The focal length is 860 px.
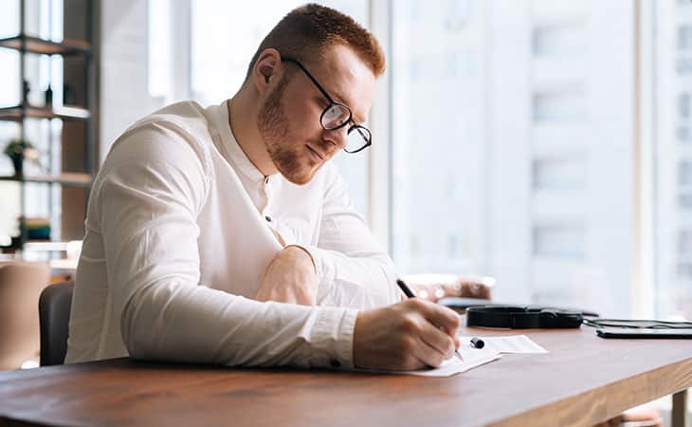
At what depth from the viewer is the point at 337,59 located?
162cm

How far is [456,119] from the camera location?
17.5ft

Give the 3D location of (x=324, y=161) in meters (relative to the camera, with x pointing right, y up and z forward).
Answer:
(-0.04, 0.10, 1.73)

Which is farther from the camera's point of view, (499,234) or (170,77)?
(170,77)

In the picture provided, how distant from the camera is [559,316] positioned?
178 cm

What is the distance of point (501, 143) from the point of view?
5.08 metres

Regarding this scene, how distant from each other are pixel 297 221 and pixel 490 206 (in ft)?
11.1

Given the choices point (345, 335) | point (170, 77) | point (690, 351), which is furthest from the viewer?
point (170, 77)

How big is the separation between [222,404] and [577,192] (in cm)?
412

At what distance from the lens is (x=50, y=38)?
17.5 feet

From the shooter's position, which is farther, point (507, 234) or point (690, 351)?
point (507, 234)

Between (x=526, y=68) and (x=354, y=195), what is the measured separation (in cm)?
145

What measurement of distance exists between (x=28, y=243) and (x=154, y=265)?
14.2ft

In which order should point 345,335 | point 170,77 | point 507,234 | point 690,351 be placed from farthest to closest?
point 170,77 → point 507,234 → point 690,351 → point 345,335

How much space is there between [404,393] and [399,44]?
4813 mm

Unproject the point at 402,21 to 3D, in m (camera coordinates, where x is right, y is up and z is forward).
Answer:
(0.37, 1.25, 5.59)

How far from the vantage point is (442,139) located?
5.40 m

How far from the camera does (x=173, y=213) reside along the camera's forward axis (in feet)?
4.32

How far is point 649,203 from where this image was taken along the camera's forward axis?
14.8ft

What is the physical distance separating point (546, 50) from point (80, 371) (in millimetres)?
4221

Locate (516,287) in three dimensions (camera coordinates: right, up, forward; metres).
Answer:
(0.99, -0.43, 5.01)

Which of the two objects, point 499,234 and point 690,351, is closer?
point 690,351

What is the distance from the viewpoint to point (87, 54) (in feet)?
18.3
